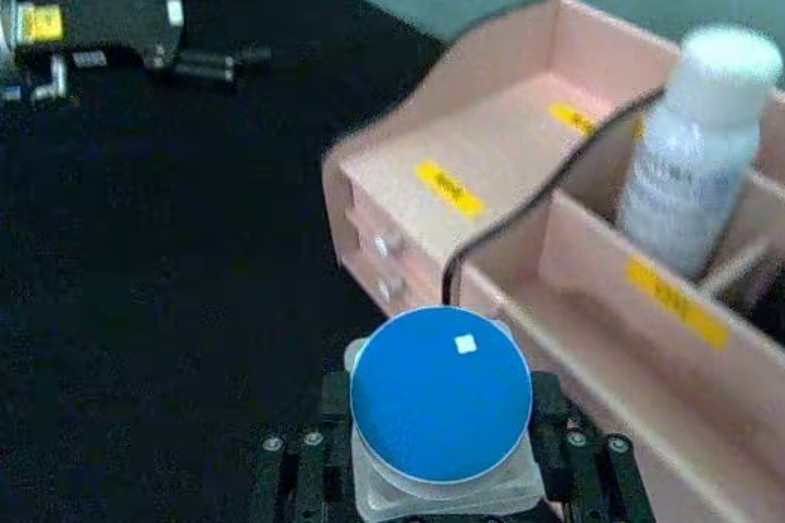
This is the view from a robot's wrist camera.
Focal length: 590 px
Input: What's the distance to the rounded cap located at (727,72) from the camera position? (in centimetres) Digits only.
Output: 20.6
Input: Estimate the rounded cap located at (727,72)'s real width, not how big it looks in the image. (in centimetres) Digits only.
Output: 3.3
